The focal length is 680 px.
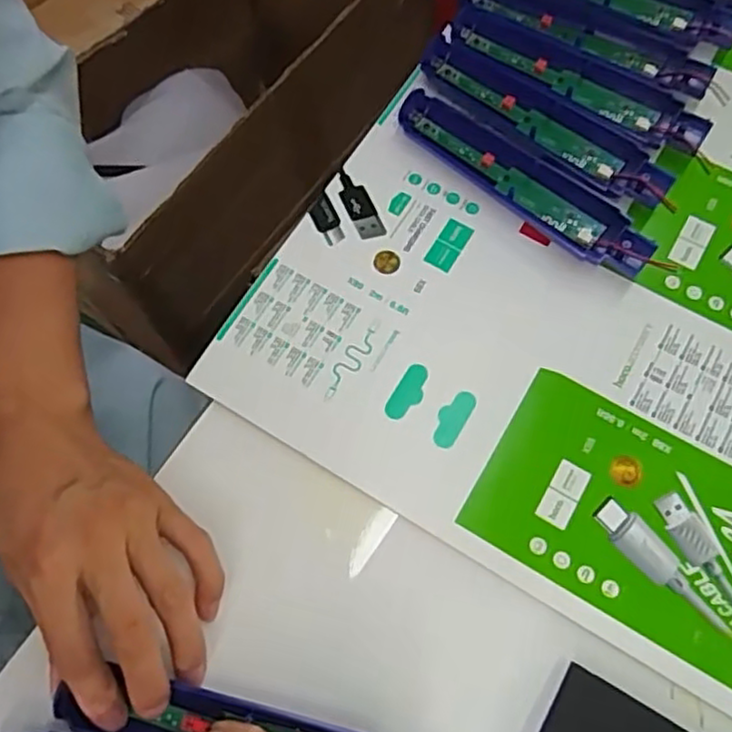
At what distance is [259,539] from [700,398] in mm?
256

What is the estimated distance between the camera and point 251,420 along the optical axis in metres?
0.37

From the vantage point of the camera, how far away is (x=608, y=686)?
1.073ft

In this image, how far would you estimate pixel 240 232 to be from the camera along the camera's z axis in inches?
30.99

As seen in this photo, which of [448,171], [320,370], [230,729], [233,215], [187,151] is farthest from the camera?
[187,151]

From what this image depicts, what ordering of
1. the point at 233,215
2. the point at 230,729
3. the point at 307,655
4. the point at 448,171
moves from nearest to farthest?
the point at 230,729 < the point at 307,655 < the point at 448,171 < the point at 233,215

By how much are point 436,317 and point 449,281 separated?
24mm

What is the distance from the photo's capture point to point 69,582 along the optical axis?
29.5 centimetres

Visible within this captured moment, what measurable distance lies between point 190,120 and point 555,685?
2.996ft

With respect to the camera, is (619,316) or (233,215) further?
(233,215)

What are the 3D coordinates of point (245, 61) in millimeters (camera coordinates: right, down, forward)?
(-225, -569, 1265)

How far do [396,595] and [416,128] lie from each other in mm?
279

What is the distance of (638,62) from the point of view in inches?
17.32

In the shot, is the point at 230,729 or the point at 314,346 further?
the point at 314,346

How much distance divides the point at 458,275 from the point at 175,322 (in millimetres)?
474

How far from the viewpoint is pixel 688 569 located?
34.8 cm

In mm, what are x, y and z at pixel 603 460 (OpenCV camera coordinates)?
(129, 52, 368)

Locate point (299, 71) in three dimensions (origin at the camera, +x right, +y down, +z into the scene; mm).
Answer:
(-77, -340, 782)

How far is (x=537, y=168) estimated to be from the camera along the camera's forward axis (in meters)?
0.42

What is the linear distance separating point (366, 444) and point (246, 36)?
1.09 metres

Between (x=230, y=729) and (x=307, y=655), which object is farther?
(x=307, y=655)

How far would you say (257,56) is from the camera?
124.6 cm

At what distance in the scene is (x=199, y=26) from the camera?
1.25 metres
